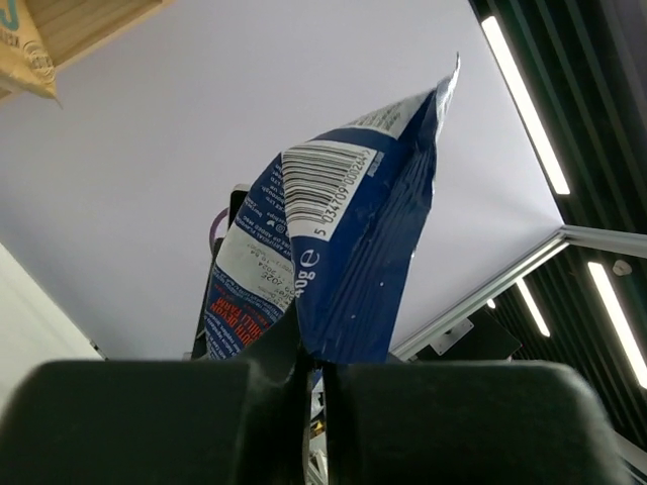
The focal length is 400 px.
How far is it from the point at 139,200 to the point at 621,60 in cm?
257.3

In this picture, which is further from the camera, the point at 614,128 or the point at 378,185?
the point at 614,128

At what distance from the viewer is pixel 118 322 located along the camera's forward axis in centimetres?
74.6

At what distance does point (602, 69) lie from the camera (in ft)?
7.330

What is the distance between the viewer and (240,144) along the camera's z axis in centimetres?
73.9

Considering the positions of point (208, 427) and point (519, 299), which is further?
point (519, 299)

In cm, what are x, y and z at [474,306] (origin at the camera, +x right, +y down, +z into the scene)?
(34.6, 14.0, 90.9)

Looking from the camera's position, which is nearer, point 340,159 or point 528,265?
point 340,159

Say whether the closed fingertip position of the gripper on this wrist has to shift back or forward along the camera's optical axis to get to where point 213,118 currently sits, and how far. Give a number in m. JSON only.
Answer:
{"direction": "forward", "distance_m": 0.571}

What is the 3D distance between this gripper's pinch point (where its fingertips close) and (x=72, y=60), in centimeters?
52.7

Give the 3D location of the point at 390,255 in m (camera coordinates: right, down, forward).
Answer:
(0.018, 0.002, 0.110)

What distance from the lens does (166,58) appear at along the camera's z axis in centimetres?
68.5

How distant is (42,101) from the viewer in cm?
65.6

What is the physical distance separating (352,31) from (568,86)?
2335mm

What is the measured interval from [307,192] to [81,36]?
52.7 centimetres

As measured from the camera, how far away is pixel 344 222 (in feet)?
0.366

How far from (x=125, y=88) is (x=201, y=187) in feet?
0.687

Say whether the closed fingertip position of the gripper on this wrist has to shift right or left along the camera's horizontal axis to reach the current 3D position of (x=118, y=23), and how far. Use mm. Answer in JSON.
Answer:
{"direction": "left", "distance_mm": 256}

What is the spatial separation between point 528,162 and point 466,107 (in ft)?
0.655

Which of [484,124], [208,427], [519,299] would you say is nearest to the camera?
[208,427]

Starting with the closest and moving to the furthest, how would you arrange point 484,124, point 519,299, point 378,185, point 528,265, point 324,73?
1. point 378,185
2. point 324,73
3. point 484,124
4. point 528,265
5. point 519,299

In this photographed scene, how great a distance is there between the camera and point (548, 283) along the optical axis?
347.3cm

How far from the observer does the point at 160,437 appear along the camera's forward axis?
0.105ft

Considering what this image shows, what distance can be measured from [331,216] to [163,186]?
2.249ft

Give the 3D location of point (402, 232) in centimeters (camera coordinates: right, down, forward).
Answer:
(2.2, -0.4, 11.0)

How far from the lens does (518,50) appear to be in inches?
105.10

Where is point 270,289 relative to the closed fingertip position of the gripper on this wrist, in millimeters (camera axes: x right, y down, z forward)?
(-21, -1, 15)
